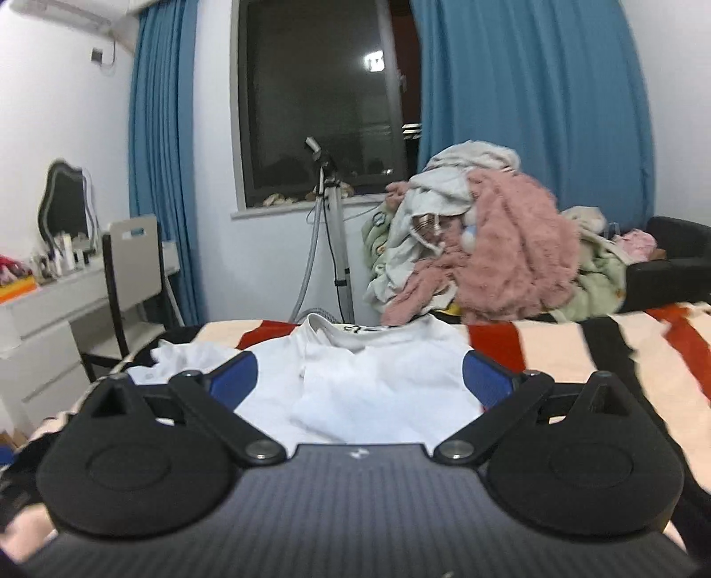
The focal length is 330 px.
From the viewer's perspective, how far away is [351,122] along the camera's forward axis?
64.48 inches

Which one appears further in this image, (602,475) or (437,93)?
(437,93)

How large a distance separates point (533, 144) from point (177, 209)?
192.5 cm

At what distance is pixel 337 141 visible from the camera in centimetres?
166.9

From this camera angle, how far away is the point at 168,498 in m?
0.04

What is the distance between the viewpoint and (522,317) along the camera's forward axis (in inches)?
38.64

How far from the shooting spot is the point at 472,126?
1.39 meters

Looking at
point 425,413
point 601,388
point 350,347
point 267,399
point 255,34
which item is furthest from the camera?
point 255,34

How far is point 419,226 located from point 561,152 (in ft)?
3.09

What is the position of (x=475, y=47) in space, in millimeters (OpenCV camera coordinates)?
(565, -1128, 1276)

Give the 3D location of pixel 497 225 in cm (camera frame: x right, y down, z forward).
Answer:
(43.0, -15.8, 96.8)

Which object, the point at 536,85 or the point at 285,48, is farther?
the point at 285,48

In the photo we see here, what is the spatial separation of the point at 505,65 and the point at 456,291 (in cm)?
117.9

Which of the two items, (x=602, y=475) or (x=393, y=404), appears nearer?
(x=602, y=475)

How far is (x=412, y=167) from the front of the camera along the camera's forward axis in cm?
166.9

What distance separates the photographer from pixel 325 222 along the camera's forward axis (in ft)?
4.86

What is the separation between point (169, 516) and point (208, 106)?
2030 millimetres

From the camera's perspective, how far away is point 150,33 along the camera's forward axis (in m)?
1.33

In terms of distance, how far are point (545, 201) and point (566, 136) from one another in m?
0.64

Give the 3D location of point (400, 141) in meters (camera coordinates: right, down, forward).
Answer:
(0.205, -0.701, 1.625)

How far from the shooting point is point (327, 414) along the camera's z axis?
0.37 meters

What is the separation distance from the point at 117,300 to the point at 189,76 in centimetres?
134.0

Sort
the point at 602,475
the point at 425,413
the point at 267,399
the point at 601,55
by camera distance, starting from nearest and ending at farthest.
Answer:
the point at 602,475 → the point at 425,413 → the point at 267,399 → the point at 601,55
